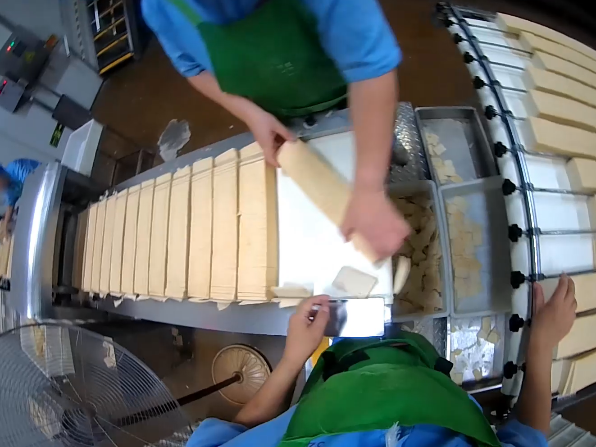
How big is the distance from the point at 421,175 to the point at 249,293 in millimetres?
1194

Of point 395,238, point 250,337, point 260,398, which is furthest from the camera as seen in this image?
point 250,337

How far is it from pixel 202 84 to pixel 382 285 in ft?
2.064

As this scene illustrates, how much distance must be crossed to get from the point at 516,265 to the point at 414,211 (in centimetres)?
82.2

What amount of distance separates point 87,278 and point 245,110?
980 mm

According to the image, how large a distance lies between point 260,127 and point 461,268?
4.073 feet

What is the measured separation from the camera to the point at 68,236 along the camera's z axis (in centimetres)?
105.3

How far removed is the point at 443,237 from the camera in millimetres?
1203

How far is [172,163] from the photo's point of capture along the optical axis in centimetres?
90.1

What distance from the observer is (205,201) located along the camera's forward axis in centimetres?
71.4

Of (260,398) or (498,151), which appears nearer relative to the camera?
(260,398)

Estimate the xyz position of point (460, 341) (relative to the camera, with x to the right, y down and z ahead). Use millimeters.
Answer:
(891, 624, 1208)

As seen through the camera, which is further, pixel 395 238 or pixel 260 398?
pixel 395 238

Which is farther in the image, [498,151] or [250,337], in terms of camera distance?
[250,337]

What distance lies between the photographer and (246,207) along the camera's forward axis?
0.656 metres

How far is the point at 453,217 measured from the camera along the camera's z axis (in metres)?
1.336

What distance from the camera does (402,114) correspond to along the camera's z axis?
149.0cm

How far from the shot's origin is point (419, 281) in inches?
48.01

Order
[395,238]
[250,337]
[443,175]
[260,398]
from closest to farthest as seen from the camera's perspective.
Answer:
1. [260,398]
2. [395,238]
3. [443,175]
4. [250,337]

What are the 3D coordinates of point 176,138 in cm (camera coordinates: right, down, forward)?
(-107.5, -77.2, 223.6)

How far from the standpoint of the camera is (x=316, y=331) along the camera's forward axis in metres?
0.437

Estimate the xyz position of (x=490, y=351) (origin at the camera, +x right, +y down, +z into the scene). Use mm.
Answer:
(1106, 702, 1158)

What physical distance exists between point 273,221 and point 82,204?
1210 millimetres
